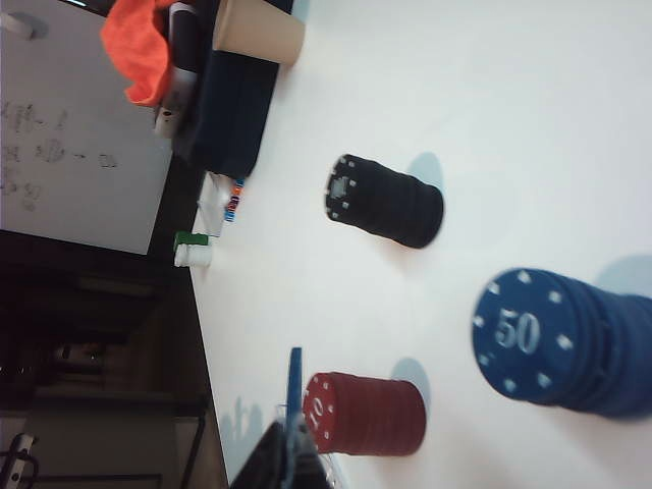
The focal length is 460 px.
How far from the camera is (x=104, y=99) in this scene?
212.1 centimetres

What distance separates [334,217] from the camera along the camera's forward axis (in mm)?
259

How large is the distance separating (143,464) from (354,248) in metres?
3.203

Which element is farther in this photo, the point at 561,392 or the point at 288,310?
the point at 288,310

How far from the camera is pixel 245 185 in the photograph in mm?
675

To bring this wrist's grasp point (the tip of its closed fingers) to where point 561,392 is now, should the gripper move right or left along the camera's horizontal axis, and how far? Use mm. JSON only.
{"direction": "right", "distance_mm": 71}

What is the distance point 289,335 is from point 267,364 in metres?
0.057

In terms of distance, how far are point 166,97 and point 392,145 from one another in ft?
1.474

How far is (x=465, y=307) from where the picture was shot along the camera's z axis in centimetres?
23.3

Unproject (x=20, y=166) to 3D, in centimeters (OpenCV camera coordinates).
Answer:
(-140.9, -34.7, 210.7)

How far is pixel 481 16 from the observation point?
0.265 m

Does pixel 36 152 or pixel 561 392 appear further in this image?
pixel 36 152

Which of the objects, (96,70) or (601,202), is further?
(96,70)

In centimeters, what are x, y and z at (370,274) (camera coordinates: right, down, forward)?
(2.7, 2.2, 32.1)

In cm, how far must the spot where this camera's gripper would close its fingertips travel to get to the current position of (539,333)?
7.6

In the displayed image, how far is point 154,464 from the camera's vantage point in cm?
299.3

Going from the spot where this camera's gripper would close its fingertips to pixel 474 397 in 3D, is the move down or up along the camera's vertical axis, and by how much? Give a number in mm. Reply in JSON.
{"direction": "down", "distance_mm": 35}

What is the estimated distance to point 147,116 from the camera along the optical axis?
2.190m

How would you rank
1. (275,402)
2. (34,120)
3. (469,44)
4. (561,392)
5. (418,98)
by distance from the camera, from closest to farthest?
1. (561,392)
2. (469,44)
3. (418,98)
4. (275,402)
5. (34,120)

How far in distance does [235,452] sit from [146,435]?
3082 mm

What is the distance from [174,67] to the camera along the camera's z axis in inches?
24.82

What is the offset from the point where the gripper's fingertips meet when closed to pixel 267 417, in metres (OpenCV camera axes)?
(-0.052, 0.127, 0.341)

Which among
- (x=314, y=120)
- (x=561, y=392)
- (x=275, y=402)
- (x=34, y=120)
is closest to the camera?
(x=561, y=392)

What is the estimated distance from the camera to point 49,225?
2.215 meters

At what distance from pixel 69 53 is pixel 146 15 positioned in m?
1.737

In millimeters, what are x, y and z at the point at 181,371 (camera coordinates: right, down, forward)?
(-1206, 1031, 3737)

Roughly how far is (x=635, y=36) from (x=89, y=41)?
2.352m
